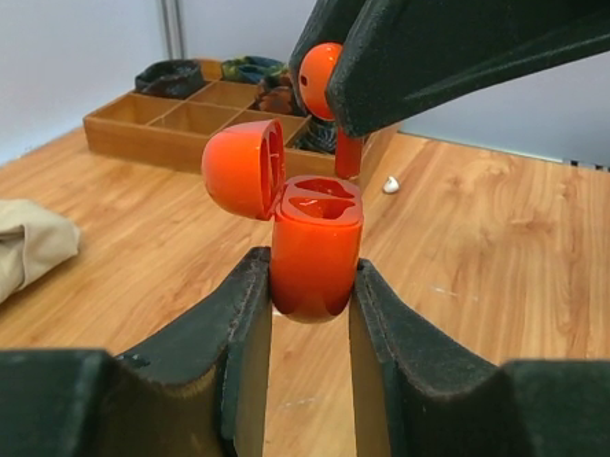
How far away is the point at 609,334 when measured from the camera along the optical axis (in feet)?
1.36

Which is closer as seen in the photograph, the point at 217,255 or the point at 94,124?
the point at 217,255

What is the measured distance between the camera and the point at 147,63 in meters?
0.88

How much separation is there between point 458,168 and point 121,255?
0.39 meters

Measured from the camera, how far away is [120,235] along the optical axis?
1.729ft

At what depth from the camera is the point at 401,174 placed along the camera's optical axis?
24.62 inches

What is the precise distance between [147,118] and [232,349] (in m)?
0.68

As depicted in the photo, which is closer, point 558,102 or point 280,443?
point 280,443

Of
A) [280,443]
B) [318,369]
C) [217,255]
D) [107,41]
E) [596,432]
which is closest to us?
[596,432]

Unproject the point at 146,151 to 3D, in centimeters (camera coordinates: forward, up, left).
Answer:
(63.7, 9.2, 18.9)

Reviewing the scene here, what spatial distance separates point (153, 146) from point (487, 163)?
40.1 centimetres

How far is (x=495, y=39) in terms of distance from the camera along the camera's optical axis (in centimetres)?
10.4

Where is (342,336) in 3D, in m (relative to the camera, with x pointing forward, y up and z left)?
(0.416, -0.083, -0.029)

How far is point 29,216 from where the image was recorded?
1.478 feet

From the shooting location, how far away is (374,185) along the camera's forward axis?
60.4 centimetres

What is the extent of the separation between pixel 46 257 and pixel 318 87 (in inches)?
15.92

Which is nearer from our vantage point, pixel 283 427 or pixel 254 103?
pixel 283 427

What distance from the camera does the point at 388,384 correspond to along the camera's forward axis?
6.6cm

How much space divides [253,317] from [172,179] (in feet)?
1.78

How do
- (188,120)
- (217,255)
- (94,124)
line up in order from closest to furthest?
(217,255) < (94,124) < (188,120)

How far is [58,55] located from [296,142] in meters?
0.37

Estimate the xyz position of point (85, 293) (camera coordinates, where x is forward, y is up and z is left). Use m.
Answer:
(0.458, -0.054, 0.185)

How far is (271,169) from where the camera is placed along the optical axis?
12.5 cm
